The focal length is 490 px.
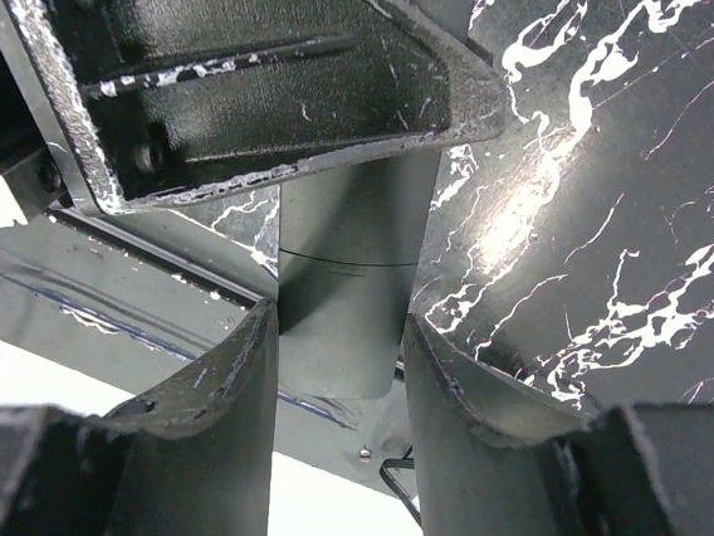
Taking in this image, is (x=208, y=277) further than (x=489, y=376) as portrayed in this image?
Yes

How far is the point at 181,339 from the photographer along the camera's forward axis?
1.177 ft

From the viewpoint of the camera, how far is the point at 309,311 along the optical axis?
0.142m

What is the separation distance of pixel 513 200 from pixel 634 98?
0.083 m

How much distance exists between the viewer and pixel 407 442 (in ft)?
1.306

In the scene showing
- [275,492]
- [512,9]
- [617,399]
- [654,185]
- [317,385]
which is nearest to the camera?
[317,385]

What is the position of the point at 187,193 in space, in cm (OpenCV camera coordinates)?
(-3.3, -1.4, 9.5)

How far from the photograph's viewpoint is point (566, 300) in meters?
0.331

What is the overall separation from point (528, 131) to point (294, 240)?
0.649 feet

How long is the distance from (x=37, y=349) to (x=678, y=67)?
456 millimetres

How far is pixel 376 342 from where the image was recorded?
0.487 ft

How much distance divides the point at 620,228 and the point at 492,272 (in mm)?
82

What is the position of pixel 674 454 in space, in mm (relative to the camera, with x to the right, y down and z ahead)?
(24, 14, 37)

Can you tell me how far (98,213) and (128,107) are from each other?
0.069 ft

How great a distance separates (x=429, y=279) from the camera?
32.8 centimetres

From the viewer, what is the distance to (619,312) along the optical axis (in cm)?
33.4

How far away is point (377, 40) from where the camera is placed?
0.092 metres

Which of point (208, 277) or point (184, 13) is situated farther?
point (208, 277)

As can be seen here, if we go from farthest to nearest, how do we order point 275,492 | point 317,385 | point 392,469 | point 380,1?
point 275,492, point 392,469, point 317,385, point 380,1

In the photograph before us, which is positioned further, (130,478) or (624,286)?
(624,286)

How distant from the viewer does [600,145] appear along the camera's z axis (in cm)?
27.9

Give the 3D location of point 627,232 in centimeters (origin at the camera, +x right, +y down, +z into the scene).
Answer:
(16.9, -2.2, 30.5)

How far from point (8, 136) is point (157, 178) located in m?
0.026
